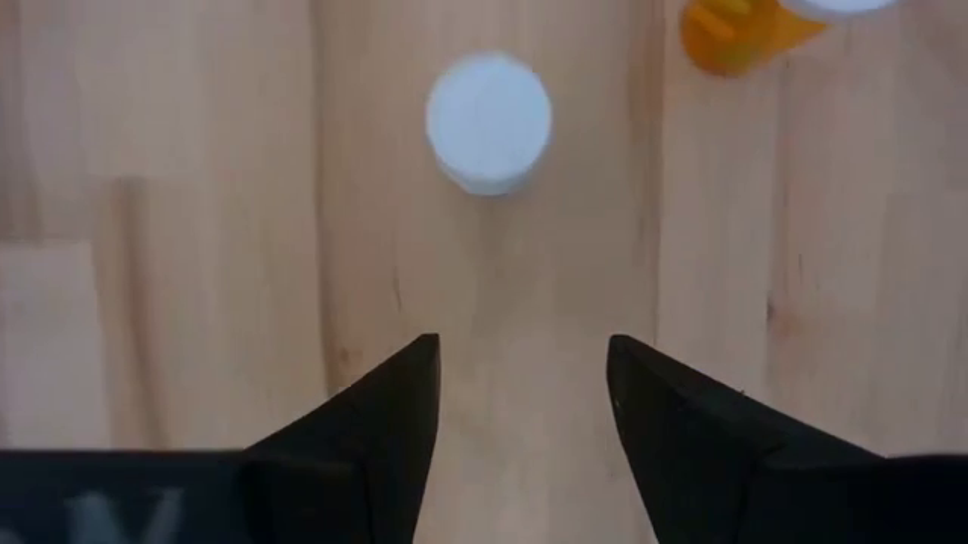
Prompt: If I'm facing the camera, should I look to my left or right of the orange bottle at (737, 30) to find the white cap at (489, 105)?
Response: Right

Prompt: Setting something down next to the white cap at (489, 105) but not between the white cap at (489, 105) and the orange bottle at (737, 30), which side of the white cap at (489, 105) should it go, left or right?
Response: Left

